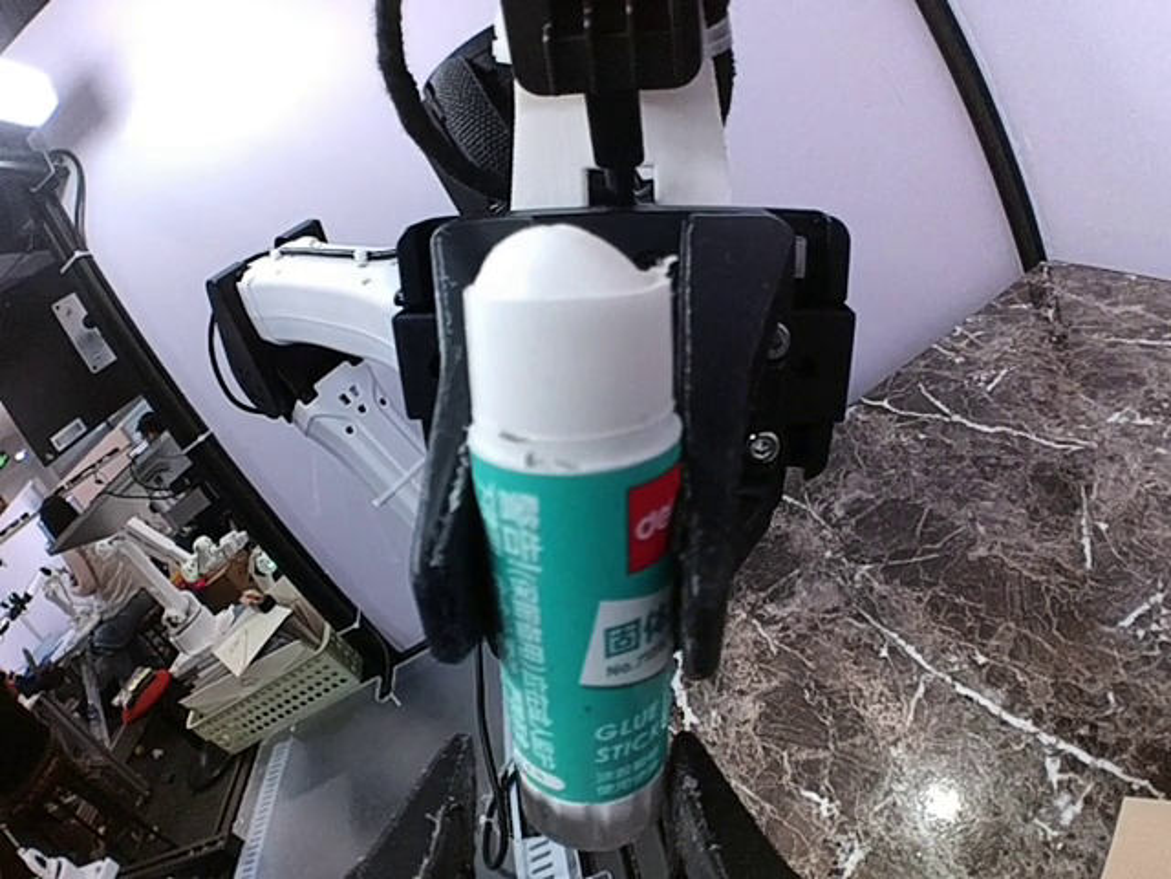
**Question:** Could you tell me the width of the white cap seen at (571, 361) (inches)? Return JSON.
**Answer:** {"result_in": 0.8}

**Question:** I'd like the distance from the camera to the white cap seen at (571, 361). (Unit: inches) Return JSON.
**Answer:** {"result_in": 2.2}

